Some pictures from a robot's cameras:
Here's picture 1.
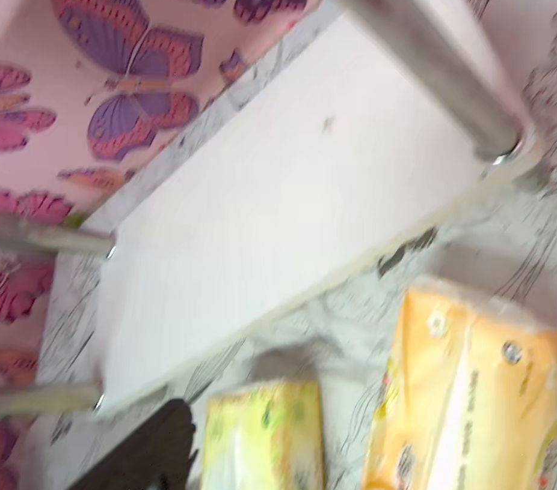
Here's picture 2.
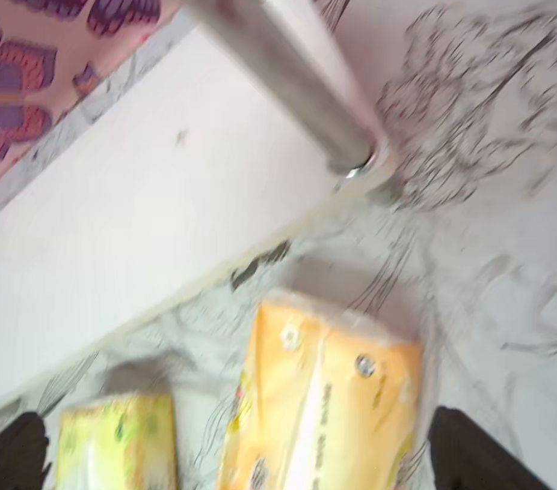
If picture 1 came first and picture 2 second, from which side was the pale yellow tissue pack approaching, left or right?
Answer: right
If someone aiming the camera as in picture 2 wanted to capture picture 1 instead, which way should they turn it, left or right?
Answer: left
